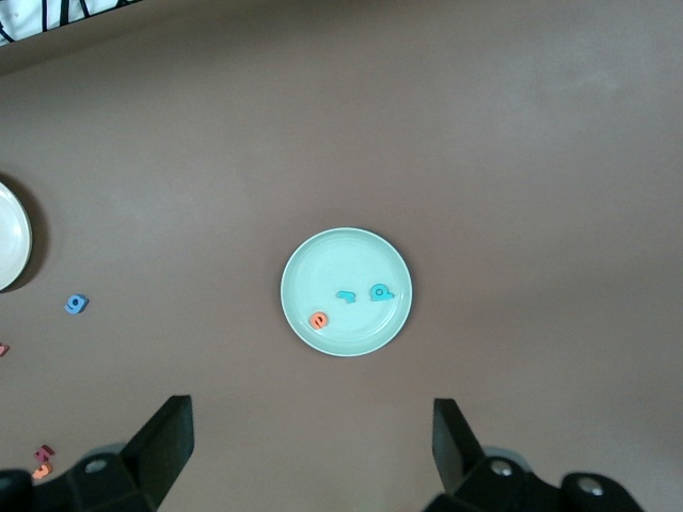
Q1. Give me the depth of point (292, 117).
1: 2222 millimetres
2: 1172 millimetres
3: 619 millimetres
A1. 3

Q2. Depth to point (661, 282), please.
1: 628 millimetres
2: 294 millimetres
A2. 1

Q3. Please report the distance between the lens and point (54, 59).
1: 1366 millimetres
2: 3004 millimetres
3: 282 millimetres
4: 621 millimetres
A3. 4

